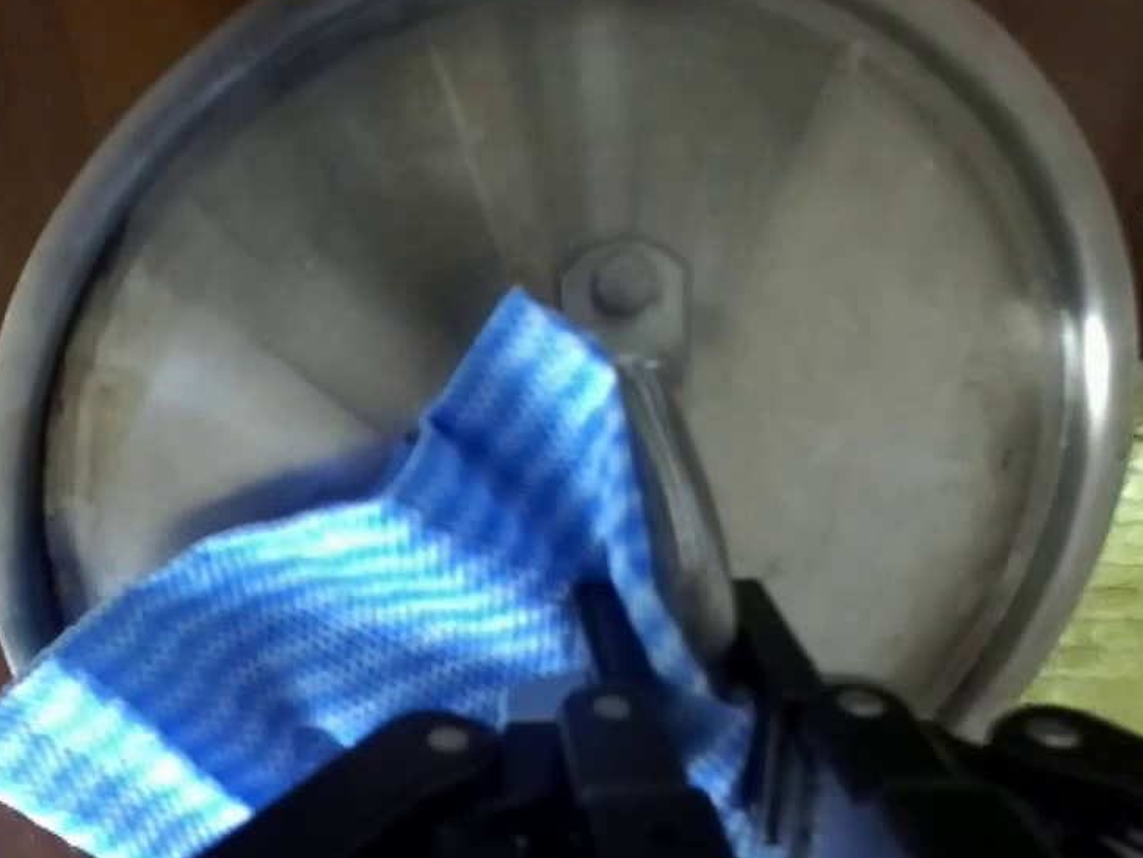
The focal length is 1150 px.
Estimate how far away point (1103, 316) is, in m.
0.209
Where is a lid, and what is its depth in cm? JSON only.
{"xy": [460, 118], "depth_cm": 19.6}
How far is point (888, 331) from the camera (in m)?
0.216
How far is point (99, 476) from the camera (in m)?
0.213
